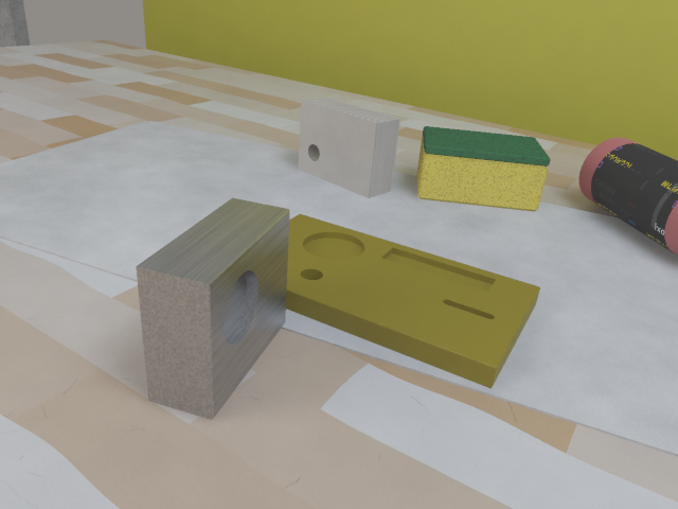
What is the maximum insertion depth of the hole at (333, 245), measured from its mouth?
0.4cm
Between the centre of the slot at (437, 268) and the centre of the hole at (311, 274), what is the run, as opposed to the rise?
6.7cm
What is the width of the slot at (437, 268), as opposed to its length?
1.5cm
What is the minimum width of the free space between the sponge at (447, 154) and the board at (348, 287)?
9.8cm
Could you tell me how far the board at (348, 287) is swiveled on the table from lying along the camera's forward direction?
62 degrees
